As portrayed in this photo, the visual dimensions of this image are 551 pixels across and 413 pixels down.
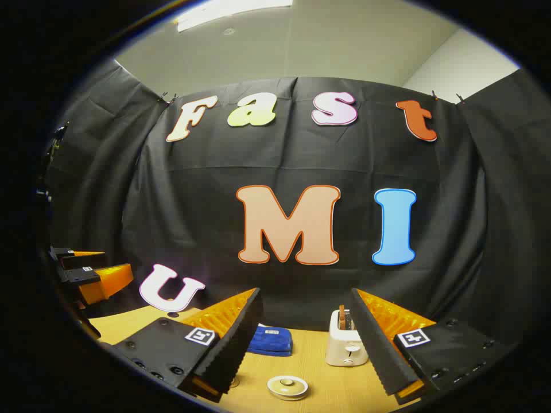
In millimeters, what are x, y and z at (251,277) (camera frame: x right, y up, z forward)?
(-106, -312, 678)

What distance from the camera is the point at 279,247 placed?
65.6 cm

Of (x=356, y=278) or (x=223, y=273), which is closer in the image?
(x=356, y=278)

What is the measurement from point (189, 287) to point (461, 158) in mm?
1446

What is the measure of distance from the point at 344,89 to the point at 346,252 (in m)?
0.941

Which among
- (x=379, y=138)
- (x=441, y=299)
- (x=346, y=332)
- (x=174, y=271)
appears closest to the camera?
(x=346, y=332)

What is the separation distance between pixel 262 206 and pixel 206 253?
1.089 ft

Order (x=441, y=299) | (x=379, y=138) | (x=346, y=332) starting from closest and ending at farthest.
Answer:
(x=346, y=332)
(x=441, y=299)
(x=379, y=138)

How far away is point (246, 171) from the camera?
725mm

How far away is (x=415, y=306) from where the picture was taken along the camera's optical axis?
44.1cm

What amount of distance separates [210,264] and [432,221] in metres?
0.909

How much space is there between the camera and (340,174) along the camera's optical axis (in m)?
0.648

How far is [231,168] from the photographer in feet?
2.413

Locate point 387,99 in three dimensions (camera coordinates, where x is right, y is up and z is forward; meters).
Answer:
(0.543, 0.657, 0.686)

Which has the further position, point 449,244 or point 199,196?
point 199,196

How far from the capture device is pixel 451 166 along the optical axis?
521mm

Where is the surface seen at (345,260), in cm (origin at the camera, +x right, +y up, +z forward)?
(24.4, -22.0, 59.4)

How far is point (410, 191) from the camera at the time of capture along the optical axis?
561 millimetres

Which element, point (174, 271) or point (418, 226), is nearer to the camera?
point (418, 226)

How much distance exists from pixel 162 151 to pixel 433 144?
1.371 metres

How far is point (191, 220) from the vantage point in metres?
0.742

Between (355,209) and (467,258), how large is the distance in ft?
1.793

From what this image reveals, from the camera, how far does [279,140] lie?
2.423 feet
